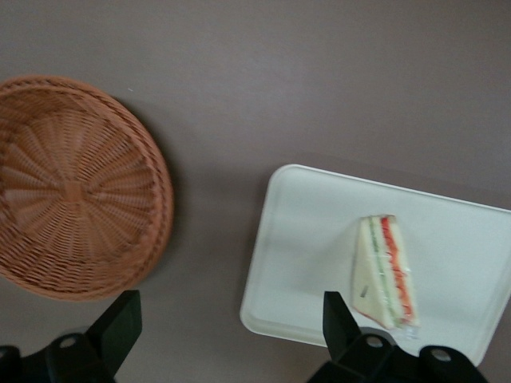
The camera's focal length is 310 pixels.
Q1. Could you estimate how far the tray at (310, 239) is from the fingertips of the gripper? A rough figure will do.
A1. roughly 0.30 m

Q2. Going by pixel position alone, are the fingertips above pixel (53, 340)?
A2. yes

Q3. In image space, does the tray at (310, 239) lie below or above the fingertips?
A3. above

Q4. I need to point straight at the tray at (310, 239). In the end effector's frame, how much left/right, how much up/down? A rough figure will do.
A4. 0.09 m right, then 0.06 m down

